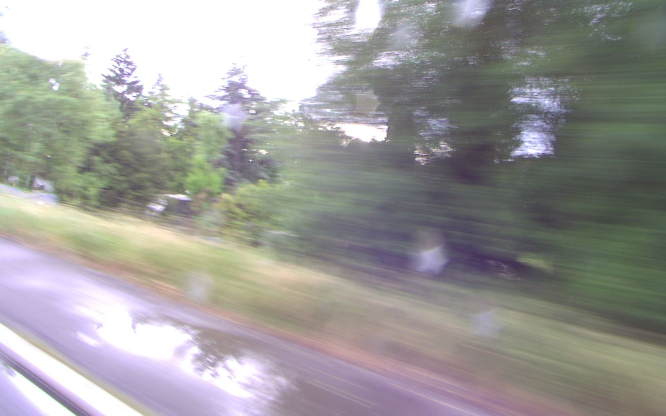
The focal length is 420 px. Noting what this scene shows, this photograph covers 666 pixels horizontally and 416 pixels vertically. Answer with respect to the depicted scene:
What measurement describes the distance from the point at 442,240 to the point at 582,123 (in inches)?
71.6

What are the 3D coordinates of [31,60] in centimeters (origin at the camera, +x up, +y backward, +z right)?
(544, -1645, -1155)

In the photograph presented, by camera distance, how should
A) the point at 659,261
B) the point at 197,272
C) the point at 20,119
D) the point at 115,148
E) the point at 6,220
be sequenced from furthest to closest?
the point at 115,148, the point at 20,119, the point at 6,220, the point at 197,272, the point at 659,261

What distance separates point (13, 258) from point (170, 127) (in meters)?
23.4

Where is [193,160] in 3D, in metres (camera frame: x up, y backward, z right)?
(2.60, -23.91, -7.87)

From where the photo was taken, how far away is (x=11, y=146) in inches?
599

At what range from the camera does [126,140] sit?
18.4 metres

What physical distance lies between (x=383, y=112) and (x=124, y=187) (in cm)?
1597

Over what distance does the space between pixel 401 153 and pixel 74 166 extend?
15.0 metres

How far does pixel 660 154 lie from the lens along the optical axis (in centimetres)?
345

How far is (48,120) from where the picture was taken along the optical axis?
15220 mm

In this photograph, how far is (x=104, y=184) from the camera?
17597mm

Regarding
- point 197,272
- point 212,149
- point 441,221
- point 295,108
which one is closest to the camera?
point 441,221

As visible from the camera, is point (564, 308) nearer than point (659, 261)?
No

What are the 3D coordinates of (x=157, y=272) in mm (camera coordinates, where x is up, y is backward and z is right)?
(-886, -6044, -2509)

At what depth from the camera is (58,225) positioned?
7430 millimetres

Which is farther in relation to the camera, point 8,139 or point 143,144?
point 143,144

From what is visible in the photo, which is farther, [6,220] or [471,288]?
[6,220]

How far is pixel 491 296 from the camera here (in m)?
4.56

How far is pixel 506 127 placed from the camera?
4.37 m

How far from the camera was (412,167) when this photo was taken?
557 cm

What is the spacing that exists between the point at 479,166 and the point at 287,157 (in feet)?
10.2

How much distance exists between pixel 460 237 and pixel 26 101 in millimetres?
16064
